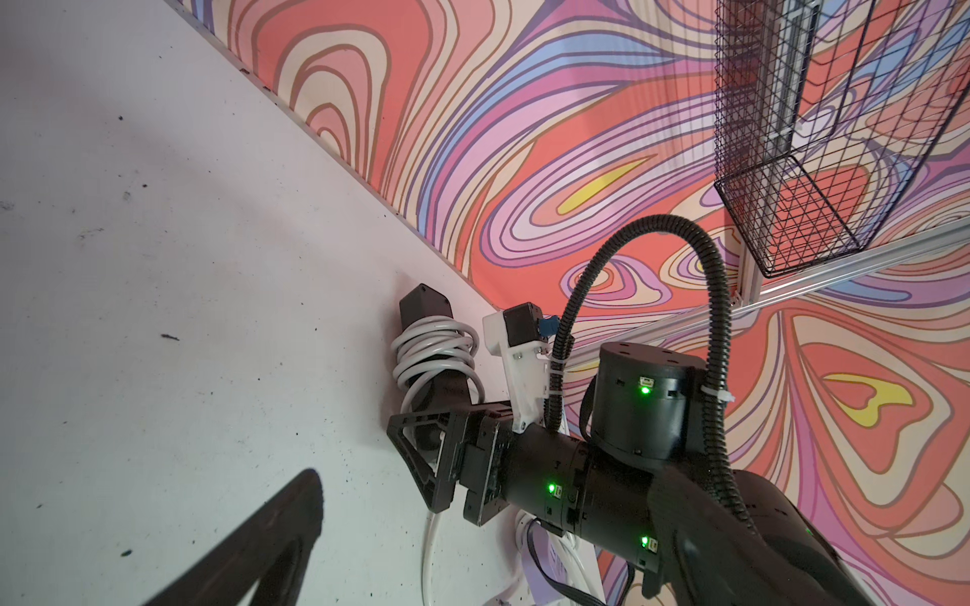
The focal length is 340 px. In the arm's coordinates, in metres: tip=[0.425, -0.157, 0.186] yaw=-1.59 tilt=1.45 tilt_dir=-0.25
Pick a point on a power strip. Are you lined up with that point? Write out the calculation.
Power strip: pixel (424, 309)
Where the gripper would land, going straight down: (160, 569)
Offset right in the picture ≈ 0.081 m
Offset up in the picture ≈ 0.206 m
Picture right, in the arm's axes = (cos(yaw), sin(yaw)) = (cos(-1.59), sin(-1.59)) = (-0.019, -1.000)
Picture up, in the arm's axes = (-sin(yaw), cos(yaw)) = (1.000, -0.019)
Move = offset right · picture right + offset up · picture up = 0.081 · (-0.019, -1.000) + 0.206 · (1.000, -0.019) = (0.204, -0.085) m
New position = tip + move = (0.425, -0.157) + (0.204, -0.085) = (0.629, -0.242) m
Length of the move = √(0.204² + (-0.085)²) = 0.221 m
Lined up (within 0.02 m)? 0.221 ≥ 0.02, so no
